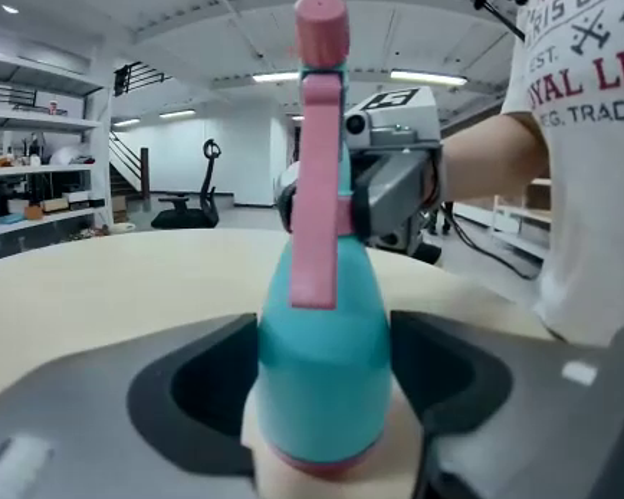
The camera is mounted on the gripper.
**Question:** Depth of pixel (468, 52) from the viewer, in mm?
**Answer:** I'd say 1868 millimeters.

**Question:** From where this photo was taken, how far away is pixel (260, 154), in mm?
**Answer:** I'd estimate 4779 millimeters.

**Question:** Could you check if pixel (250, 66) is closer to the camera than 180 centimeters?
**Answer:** No.

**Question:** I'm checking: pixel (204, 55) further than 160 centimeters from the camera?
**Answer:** Yes.

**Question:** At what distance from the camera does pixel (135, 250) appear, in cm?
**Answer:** 42.7 centimeters, roughly.

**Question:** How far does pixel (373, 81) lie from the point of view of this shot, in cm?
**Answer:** Roughly 302.9 centimeters from the viewpoint.

